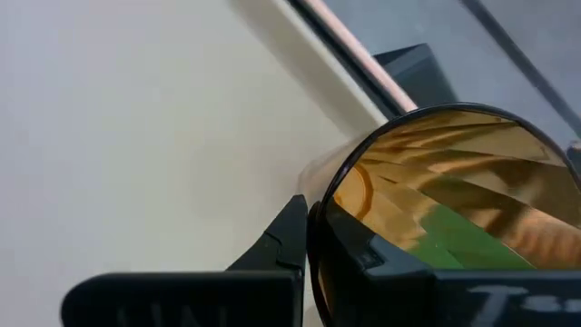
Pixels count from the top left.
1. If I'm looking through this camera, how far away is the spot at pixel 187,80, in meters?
0.253 m
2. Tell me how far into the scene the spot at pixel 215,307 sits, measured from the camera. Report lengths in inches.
1.4 in
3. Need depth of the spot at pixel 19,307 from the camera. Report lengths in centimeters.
21.9 cm
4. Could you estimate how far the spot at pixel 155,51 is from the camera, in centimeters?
25.0 cm
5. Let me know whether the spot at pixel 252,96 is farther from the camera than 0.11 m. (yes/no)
yes
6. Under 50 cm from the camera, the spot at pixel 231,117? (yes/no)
yes
